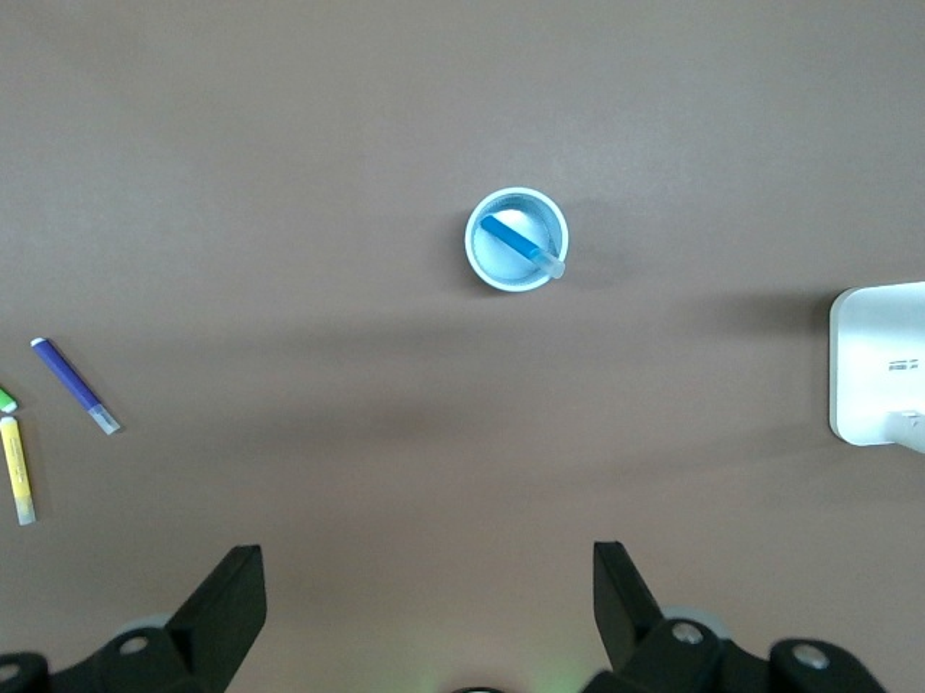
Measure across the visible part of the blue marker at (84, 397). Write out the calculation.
Real span ≈ 13.1 cm
Endpoints: (36, 339), (113, 431)
Span in pixels = √((113 - 36)² + (431 - 339)²) = 120 px
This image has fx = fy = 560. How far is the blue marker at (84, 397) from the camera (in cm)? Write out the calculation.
Distance from the camera = focal length × real span / span in pixels = 560 × 13.1 / 120 = 61.1 cm
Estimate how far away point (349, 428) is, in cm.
63.3
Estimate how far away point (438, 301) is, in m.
0.601
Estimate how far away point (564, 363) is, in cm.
60.7
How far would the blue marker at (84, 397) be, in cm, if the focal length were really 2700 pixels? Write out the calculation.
Distance from the camera = focal length × real span / span in pixels = 2700 × 13.1 / 120 = 294.8 cm
